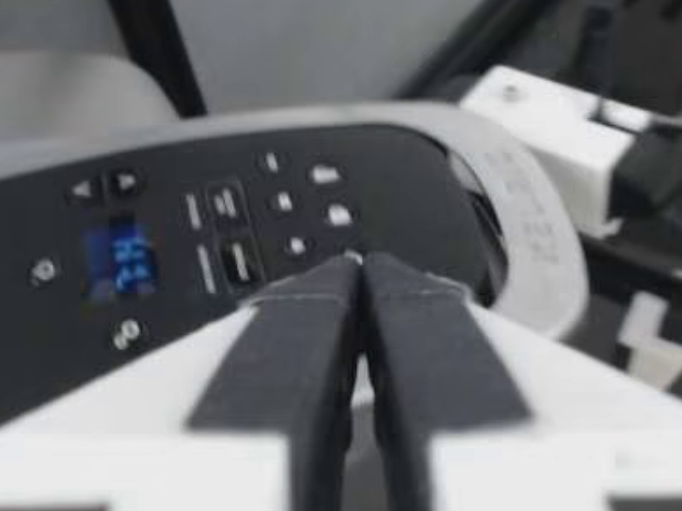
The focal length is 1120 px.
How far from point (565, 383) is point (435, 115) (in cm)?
25.5

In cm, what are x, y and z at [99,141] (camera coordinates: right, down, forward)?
(-6.9, -3.3, 32.1)

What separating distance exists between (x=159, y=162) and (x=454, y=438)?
25.2 cm

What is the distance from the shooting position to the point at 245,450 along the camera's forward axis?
6.6 centimetres

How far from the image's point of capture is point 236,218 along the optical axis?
0.967 feet

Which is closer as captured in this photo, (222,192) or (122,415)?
(122,415)

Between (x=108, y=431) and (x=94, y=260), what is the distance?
22.4 cm

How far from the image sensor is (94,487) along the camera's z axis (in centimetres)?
6.3

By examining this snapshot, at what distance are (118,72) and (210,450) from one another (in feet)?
1.045

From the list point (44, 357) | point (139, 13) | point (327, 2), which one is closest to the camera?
point (44, 357)

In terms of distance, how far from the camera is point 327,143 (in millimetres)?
315

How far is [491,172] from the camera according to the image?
1.033 feet

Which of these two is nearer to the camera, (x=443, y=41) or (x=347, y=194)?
(x=347, y=194)

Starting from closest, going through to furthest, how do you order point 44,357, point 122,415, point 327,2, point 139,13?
point 122,415
point 44,357
point 139,13
point 327,2

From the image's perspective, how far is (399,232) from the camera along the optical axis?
29.3 centimetres

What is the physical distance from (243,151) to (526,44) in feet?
1.454

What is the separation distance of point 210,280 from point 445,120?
9.0 cm

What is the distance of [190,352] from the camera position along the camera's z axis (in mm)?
87

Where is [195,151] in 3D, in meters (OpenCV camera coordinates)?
(-0.040, -0.029, 0.313)

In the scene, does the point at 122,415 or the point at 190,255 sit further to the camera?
the point at 190,255

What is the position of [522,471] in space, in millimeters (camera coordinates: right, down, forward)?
(10, 12, 63)

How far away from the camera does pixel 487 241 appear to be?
0.978 ft

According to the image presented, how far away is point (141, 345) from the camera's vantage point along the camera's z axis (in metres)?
0.271
